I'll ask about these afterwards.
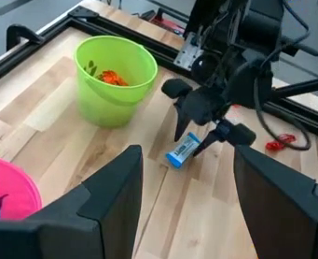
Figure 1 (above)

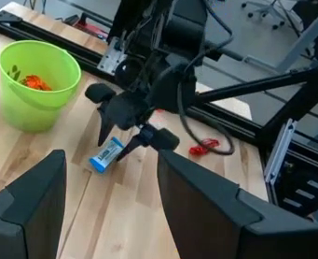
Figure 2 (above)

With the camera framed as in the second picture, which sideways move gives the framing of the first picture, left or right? left
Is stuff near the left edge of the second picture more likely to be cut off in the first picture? no
